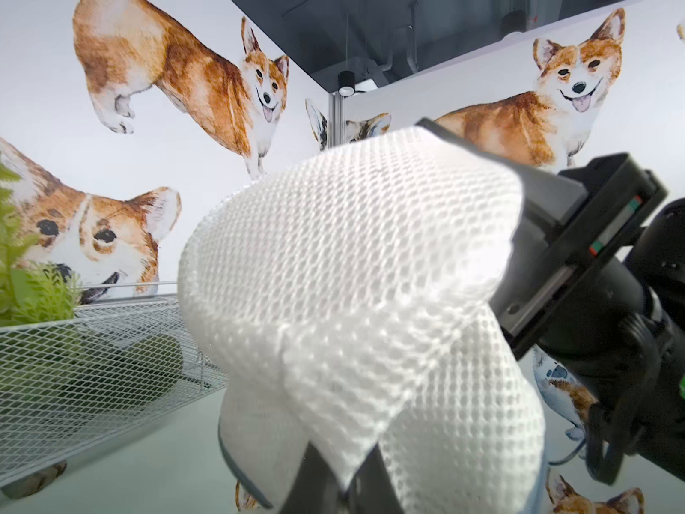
Operator: In this image, is the spot at pixel (21, 57) over 20 inches away from the camera?
a) Yes
b) No
Robot: b
Operator: i need the depth for the spot at pixel (227, 235)
a) 2.0 inches
b) 6.4 inches
c) 11.5 inches
d) 3.5 inches
Robot: d
Operator: Verify: the spot at pixel (585, 370) has smaller depth from the camera than the spot at pixel (4, 53).
a) No
b) Yes
Robot: b
Operator: How far from the camera would you say the spot at pixel (596, 297) is?
a) 5.9 inches
b) 8.6 inches
Robot: a
